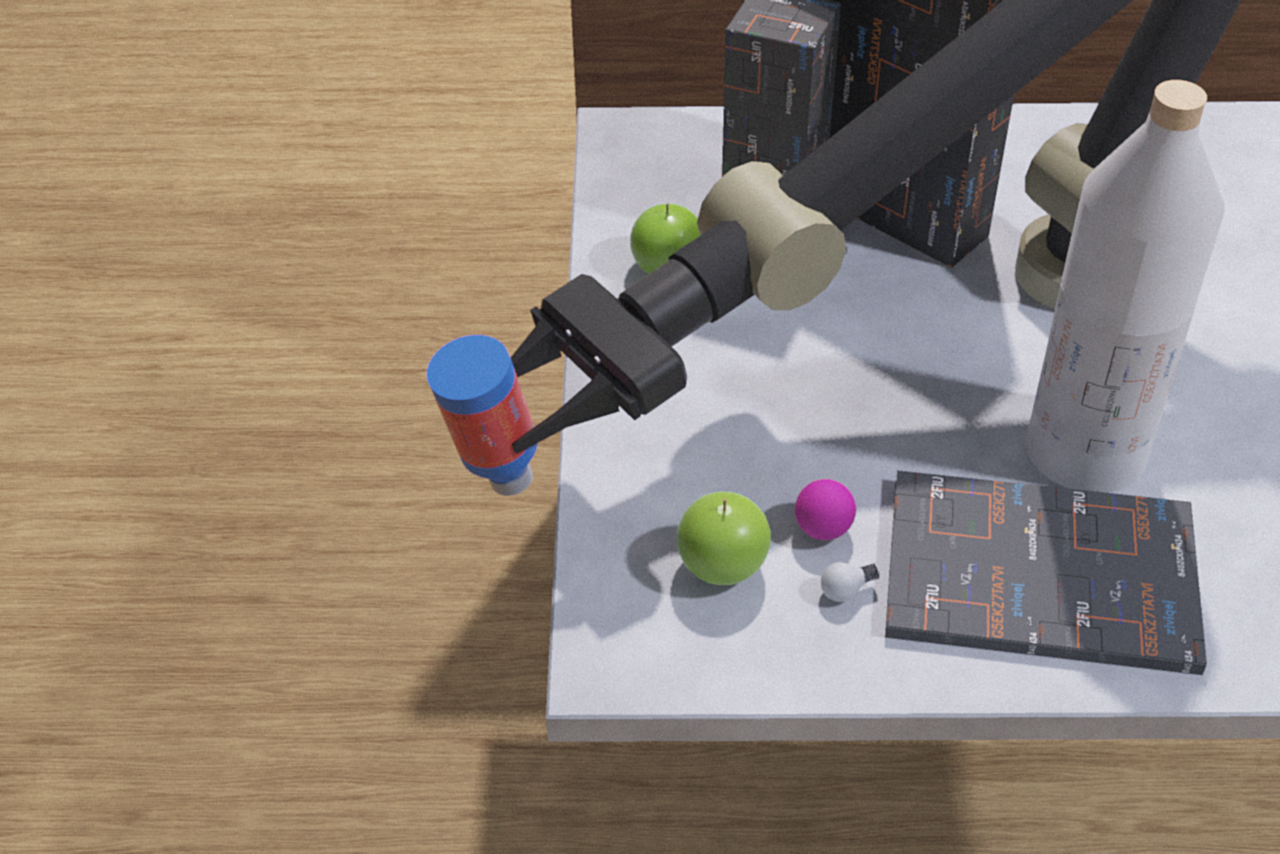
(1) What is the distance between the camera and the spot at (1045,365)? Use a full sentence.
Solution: In camera coordinates, the spot at (1045,365) has a depth of 45.2 inches.
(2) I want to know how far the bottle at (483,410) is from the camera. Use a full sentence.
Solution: From the lens, the bottle at (483,410) is about 40.8 inches away.
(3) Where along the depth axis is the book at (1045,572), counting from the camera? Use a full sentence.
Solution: The distance from the camera to the book at (1045,572) is 43.8 inches.
